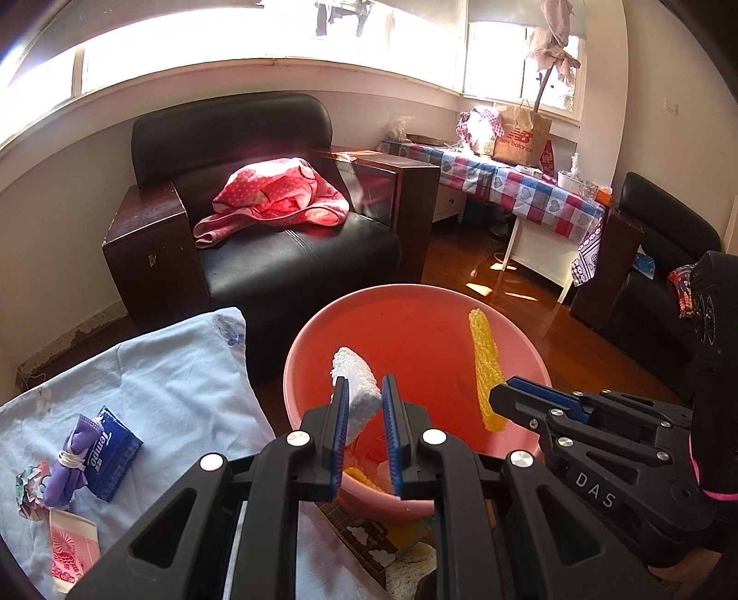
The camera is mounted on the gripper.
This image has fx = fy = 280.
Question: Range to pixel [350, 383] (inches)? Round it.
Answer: approximately 5 inches

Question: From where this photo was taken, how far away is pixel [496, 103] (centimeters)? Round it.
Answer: approximately 125 centimeters

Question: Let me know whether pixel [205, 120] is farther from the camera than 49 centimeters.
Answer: yes

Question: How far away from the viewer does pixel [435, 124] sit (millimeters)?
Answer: approximately 1689 millimeters

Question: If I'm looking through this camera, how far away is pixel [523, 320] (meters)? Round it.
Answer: approximately 1.08 meters

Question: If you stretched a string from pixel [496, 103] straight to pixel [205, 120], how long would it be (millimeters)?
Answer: approximately 1574 millimeters

